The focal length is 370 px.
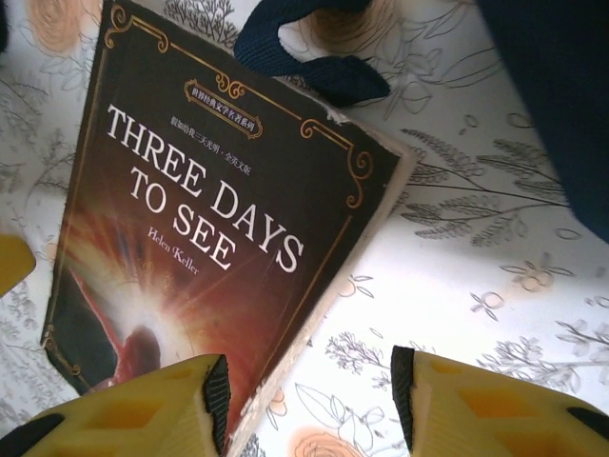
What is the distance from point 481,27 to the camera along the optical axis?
0.11m

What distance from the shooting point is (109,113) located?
6.41 inches

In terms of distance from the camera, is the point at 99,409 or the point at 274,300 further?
the point at 274,300

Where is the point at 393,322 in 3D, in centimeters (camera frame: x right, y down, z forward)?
(3.2, 3.5, 13.9)

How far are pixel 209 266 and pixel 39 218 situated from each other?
0.441 ft

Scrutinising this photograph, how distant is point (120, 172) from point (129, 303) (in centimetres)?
6.5

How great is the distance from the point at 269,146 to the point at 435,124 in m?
0.06

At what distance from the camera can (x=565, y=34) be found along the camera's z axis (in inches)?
3.86

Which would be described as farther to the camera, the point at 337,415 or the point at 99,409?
the point at 337,415

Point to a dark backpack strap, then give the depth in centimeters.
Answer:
[341, 78], 11.3 centimeters

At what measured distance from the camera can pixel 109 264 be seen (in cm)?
18.5

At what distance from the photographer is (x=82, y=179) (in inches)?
7.06

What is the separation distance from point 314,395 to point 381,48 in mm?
140

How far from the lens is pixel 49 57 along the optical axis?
0.18m

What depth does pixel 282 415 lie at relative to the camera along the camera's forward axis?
0.564 ft

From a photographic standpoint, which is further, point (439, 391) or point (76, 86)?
point (76, 86)

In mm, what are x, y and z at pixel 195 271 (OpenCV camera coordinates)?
(-48, 19, 160)

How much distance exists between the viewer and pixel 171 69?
0.471ft
